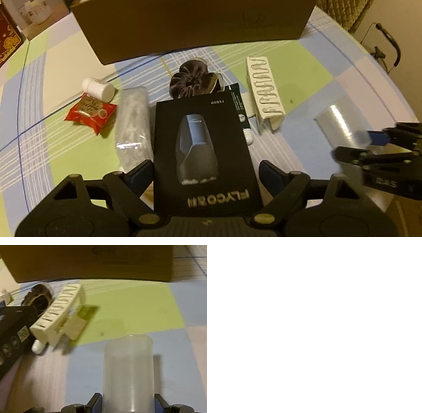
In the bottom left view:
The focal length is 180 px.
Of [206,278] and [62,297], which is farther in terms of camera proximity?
[206,278]

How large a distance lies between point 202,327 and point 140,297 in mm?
98

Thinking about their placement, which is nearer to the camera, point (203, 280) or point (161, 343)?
point (161, 343)

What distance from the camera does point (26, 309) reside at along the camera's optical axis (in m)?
0.228

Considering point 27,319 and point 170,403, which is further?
point 27,319

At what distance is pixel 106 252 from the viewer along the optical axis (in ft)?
0.848

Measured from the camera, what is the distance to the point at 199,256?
304 millimetres

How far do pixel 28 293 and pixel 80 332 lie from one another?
124mm

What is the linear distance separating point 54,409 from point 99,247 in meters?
0.228

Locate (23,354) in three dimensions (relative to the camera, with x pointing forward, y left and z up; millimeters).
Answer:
(237, 116, -33)

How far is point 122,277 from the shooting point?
29.1 cm

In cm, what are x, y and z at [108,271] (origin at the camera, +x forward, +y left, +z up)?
(28.8, -0.7, 9.6)

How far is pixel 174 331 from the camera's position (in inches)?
8.11

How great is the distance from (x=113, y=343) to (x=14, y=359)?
13.4 centimetres

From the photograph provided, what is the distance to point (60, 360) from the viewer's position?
0.711 feet

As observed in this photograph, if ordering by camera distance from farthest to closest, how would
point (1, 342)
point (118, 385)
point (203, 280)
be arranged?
point (203, 280)
point (1, 342)
point (118, 385)

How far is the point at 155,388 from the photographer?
167mm

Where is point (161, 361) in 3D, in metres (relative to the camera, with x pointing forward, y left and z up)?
(0.185, -0.062, -0.034)

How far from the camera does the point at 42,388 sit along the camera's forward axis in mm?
197

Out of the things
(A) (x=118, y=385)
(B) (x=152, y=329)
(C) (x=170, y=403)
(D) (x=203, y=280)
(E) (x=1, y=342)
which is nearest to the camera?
(A) (x=118, y=385)

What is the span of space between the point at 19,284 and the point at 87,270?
18.6cm

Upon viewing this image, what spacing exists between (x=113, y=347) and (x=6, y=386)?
0.145m

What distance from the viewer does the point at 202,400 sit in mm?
146
